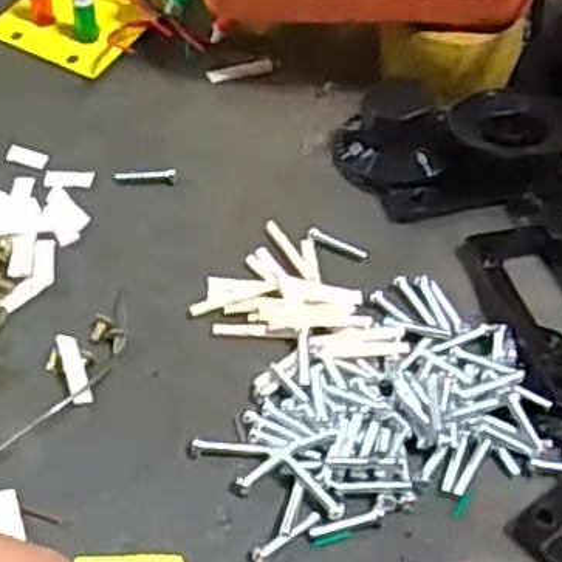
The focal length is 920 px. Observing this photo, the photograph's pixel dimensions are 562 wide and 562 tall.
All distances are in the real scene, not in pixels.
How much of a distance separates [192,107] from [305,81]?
5.1 centimetres

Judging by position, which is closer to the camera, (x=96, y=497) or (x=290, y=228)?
(x=96, y=497)

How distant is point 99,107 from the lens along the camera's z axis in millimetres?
378

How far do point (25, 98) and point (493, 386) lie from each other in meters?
0.221

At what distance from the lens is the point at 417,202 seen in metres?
0.346

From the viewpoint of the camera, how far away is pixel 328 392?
28.8 cm

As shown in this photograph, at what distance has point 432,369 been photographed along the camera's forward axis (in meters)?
0.300

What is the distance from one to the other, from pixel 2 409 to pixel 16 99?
15.0 cm

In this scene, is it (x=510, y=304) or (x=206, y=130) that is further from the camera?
(x=206, y=130)

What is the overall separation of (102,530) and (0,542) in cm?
11.5

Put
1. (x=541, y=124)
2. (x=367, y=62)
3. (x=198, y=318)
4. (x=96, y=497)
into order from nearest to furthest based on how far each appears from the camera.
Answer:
(x=96, y=497), (x=198, y=318), (x=541, y=124), (x=367, y=62)

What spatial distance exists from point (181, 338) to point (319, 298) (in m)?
0.049

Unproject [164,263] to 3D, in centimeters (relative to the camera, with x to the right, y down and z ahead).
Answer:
(-4.1, -0.6, 32.9)

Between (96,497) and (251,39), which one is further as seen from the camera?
(251,39)

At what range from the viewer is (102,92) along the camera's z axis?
38.5cm

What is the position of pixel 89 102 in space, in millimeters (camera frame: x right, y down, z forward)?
(-79, -74, 381)

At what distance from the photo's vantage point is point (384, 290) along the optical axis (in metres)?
0.324

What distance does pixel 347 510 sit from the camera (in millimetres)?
267

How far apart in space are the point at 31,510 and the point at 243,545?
2.42 inches

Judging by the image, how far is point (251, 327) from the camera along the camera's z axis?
1.010 ft

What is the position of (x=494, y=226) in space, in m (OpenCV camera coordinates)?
(0.079, -0.020, 0.345)

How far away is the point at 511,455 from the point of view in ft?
0.937

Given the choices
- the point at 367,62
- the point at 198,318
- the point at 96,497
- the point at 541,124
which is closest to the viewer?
the point at 96,497
